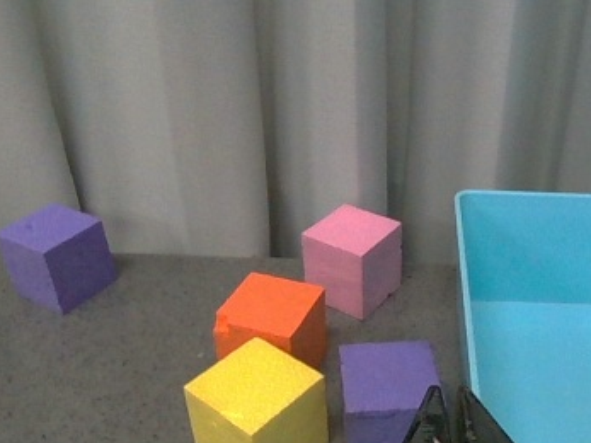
Input: What's the z-distance of pixel column 574, row 394 from the camera?
Options: 17.8 inches | 27.8 inches
Output: 17.8 inches
Input: Judge whether pixel column 384, row 362 lies more than 28 inches away from the camera.
Options: Yes | No
Output: No
Input: How far away does pixel column 479, row 208 sit from the point where this was shot?
Options: 40.6 inches | 20.7 inches | 5.4 inches | 10.5 inches
Output: 20.7 inches
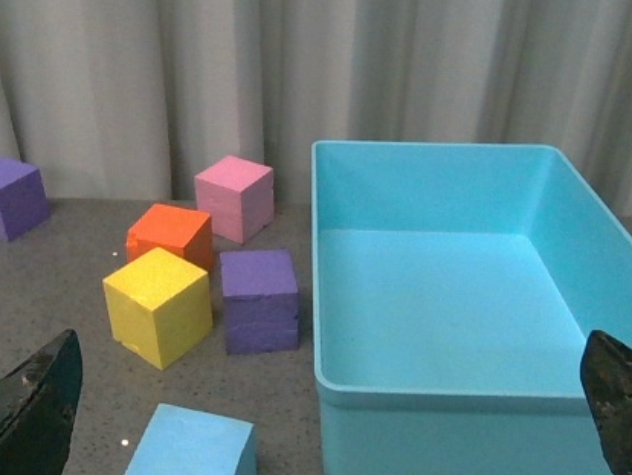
Input: What's the z-distance of pixel column 599, row 391 from the camera?
Options: 3.9 inches | 6.0 inches
Output: 3.9 inches
Input: Judge whether pixel column 92, row 252 lies more than 20 inches away from the camera.
Options: Yes | No
Output: Yes
Input: How far away does pixel column 486, row 329 sit from the point where this was shot?
Options: 32.5 inches | 20.9 inches
Output: 20.9 inches
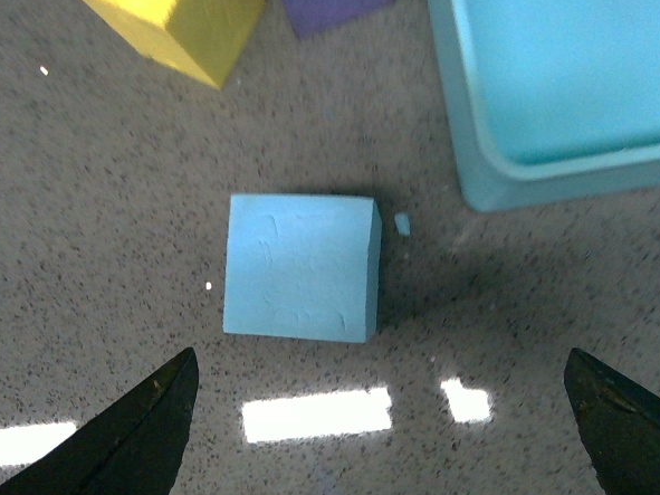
Input: What's the z-distance of pixel column 34, row 207 from the camera?
Options: 42.4 inches | 10.6 inches | 21.2 inches
Output: 10.6 inches
Input: Judge whether pixel column 436, row 451 lies more than 19 inches away from the camera.
Options: No | Yes
Output: No
Input: How far away does pixel column 373, row 48 sit from the point where this was shot?
Options: 3.1 inches | 1.8 inches | 5.5 inches | 9.7 inches
Output: 9.7 inches
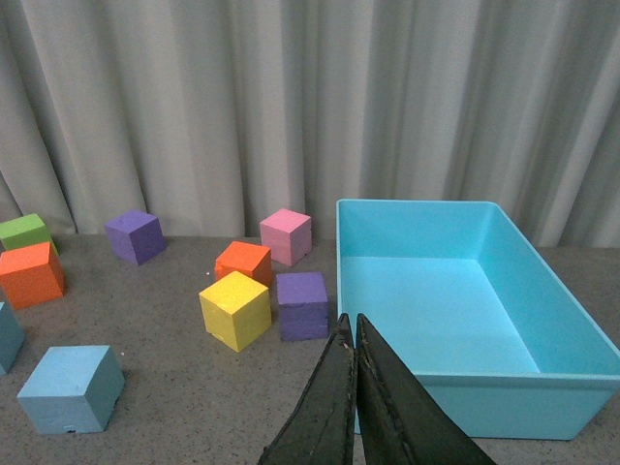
Input: What's the z-distance of pixel column 342, row 269 from the camera?
Options: 46.5 inches | 6.2 inches | 12.1 inches | 23.7 inches
Output: 23.7 inches
Input: Judge whether pixel column 6, row 151 lies more than 43 inches away from the camera.
Options: No | Yes
Output: No
Input: How far away does pixel column 583, row 156 sit from the point where this was shot?
Options: 24.0 inches | 40.6 inches
Output: 24.0 inches
